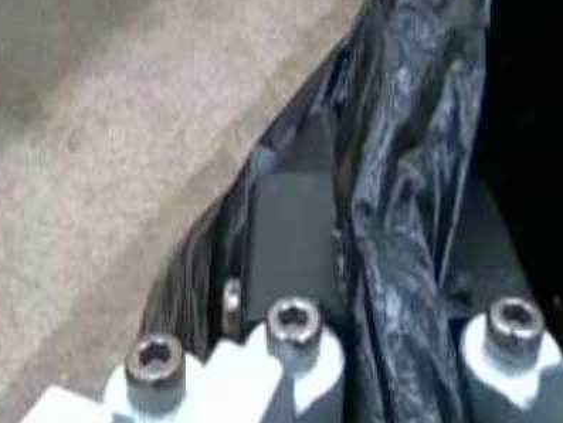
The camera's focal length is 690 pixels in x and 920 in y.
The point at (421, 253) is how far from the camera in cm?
10.1

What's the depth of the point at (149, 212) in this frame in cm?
56.5

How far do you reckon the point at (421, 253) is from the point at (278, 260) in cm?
2.1

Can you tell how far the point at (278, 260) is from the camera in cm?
10.5

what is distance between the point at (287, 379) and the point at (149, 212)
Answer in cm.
49.0

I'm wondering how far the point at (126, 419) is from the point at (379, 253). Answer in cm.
3.8

